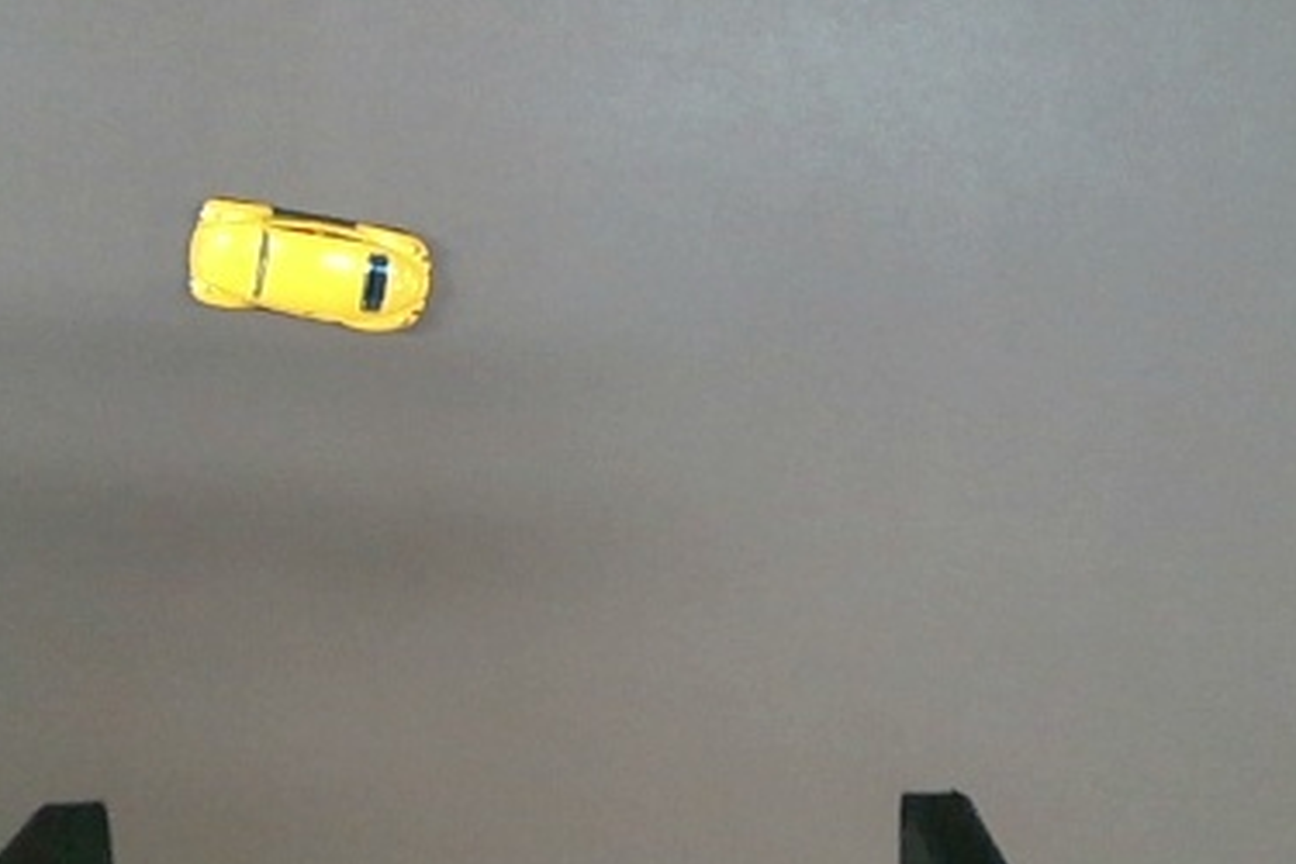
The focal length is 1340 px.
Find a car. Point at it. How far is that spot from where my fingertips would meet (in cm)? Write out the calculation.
Where the fingertips would meet: pixel (511, 817), depth ≈ 16.4 cm
Car: pixel (309, 264), depth ≈ 57.1 cm
Forward = object depth − fingertip depth = 57.1 − 16.4 = 40.7 cm
Right of the fingertips ≈ -11.3 cm
Down from the fingertips ≈ -8.8 cm
Distance = √(forward² + right² + down²) = √(40.7² + (-11.3)² + (-8.8)²) = 43.1 cm
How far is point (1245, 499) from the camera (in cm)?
61.5
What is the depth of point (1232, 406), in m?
0.610
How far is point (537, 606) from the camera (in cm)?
62.4
